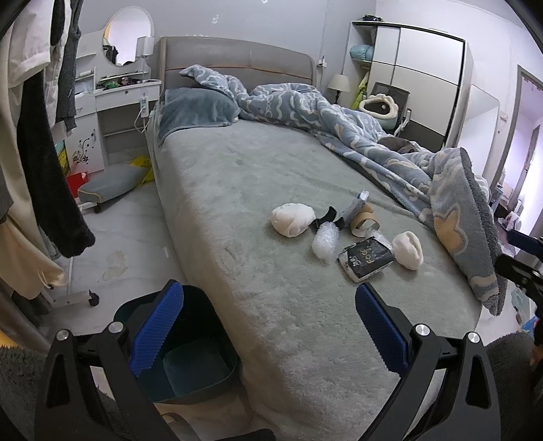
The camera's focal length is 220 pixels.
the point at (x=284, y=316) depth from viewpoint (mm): 241
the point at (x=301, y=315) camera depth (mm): 240
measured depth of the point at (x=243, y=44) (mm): 1369
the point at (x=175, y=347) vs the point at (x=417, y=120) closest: point at (x=175, y=347)
